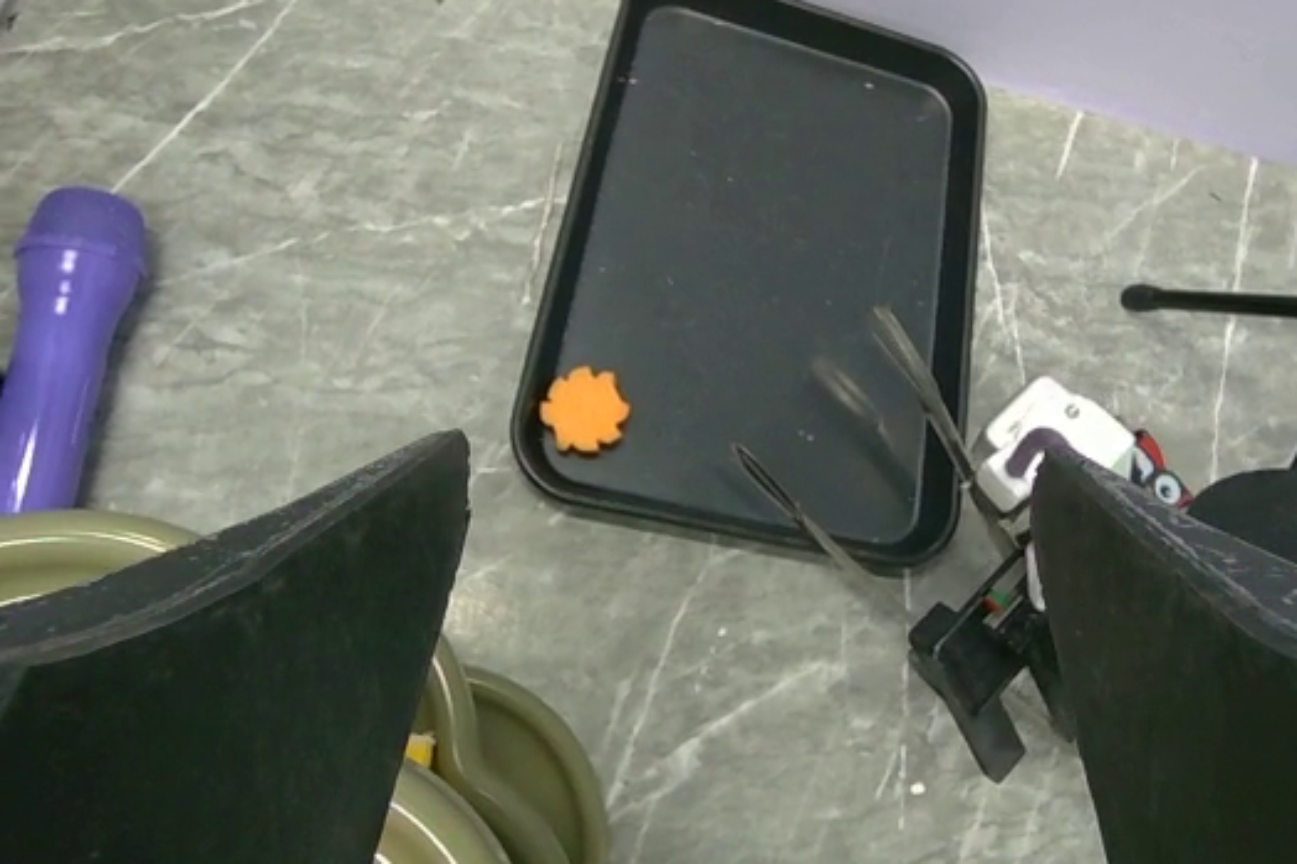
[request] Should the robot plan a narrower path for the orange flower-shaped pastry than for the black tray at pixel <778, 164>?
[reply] Yes.
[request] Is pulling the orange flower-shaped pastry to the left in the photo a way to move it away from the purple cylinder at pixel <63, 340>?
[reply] No.
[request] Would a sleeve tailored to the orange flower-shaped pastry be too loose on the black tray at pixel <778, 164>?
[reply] No.
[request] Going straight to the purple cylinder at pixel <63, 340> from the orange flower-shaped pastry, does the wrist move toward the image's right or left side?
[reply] Left.
